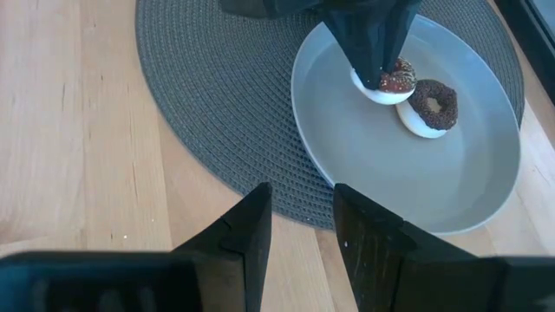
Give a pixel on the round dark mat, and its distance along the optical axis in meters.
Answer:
(217, 87), 0.214 meters

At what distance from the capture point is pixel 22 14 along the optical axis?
0.667ft

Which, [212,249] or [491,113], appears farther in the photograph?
[491,113]

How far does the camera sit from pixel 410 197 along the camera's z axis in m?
0.21

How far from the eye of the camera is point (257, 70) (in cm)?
22.6

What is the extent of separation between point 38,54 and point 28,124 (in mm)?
54

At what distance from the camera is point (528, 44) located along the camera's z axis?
0.993ft

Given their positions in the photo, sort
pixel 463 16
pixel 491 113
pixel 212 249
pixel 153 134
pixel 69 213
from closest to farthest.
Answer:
pixel 212 249, pixel 69 213, pixel 153 134, pixel 491 113, pixel 463 16

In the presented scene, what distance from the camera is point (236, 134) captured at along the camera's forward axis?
20.4 centimetres

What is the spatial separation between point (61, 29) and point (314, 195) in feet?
0.73

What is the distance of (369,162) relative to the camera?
0.706 feet

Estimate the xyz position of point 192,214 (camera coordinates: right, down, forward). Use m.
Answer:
(-0.054, 0.037, 0.181)

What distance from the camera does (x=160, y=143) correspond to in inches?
7.57

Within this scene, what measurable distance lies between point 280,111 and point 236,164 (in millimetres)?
55

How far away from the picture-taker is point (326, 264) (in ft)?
0.61

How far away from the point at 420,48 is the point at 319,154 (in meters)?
0.16

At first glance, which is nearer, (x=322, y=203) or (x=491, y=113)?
(x=322, y=203)

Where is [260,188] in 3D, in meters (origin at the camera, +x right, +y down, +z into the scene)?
(-0.006, 0.011, 0.101)
